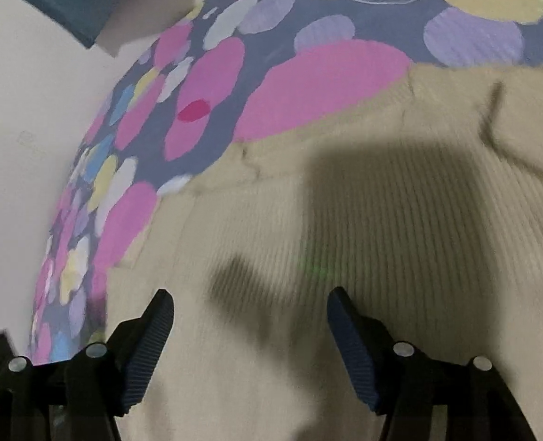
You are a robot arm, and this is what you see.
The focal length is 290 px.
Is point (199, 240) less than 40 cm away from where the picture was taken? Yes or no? Yes
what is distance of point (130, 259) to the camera Maybe 26.5 cm.
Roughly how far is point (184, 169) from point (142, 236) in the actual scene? Best guess: 7.8 cm.
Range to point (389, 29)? It's about 16.9 cm away.
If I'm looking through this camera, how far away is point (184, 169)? Depth: 26.7 cm.
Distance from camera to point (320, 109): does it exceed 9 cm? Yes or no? Yes
